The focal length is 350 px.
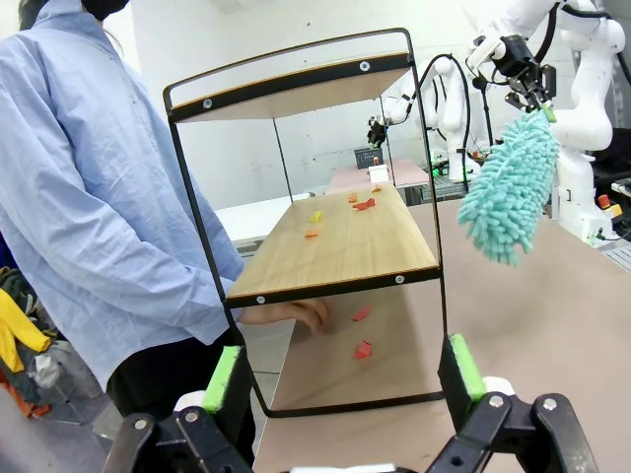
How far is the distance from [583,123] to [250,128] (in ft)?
10.295

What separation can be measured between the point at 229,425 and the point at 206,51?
3.101 m

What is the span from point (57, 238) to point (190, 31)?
2.655 m

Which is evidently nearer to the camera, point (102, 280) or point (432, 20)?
point (102, 280)

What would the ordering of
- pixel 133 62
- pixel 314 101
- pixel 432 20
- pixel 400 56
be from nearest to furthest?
pixel 400 56, pixel 314 101, pixel 133 62, pixel 432 20

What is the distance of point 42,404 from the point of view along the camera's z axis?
4.963 feet

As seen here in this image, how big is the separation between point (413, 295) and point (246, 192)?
277.3cm

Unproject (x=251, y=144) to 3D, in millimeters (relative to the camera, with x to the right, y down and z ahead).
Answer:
(-712, -1106, 3409)

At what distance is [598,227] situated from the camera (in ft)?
2.655

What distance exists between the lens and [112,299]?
1.142 ft

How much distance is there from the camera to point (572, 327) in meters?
0.392

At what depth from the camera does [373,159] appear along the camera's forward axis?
2.238 m

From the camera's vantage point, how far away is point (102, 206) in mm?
339

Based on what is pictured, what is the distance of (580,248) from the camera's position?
1.908ft

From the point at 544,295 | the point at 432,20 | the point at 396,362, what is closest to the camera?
the point at 396,362

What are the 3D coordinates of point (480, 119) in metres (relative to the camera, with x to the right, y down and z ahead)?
(1.193, -1.020, 2.383)

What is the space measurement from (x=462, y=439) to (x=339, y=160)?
348.3cm

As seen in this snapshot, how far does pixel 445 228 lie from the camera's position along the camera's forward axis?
84.2cm

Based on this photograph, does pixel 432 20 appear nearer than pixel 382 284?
No

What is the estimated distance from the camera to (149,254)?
1.190 feet

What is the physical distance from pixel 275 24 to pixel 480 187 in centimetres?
344.1

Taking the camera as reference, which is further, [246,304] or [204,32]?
[204,32]

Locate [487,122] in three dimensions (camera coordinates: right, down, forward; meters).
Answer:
(1.078, -0.863, 2.054)
